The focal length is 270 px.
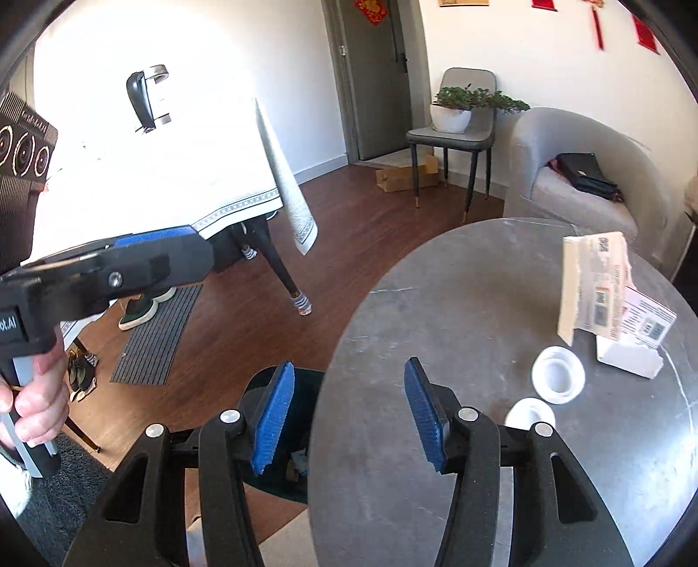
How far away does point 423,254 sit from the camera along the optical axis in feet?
0.814

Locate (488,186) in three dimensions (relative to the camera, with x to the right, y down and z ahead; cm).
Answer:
(85.7, -65.7, 137.9)

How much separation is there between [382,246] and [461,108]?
0.790 m

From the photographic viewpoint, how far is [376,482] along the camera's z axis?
0.115m

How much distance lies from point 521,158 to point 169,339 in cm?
152.3

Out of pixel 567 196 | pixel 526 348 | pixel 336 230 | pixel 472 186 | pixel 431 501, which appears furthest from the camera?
pixel 336 230

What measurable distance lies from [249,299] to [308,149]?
58.32 inches

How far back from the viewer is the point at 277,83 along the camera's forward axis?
144.6 centimetres

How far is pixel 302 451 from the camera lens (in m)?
0.551

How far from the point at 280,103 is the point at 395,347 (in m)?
2.063

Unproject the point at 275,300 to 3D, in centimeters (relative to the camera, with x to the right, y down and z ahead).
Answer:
(-28.3, 2.4, 101.7)

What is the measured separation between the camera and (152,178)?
15.25 inches

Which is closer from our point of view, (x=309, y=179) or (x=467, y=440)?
(x=467, y=440)

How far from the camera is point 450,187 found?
62.58 inches

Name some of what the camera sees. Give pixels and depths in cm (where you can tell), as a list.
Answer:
- round table [436,305]: 20.0 cm
- small white box [632,362]
- torn cardboard package [593,284]

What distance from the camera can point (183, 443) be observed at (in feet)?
0.207

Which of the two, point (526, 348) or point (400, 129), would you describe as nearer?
point (526, 348)

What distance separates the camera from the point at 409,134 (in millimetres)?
1155
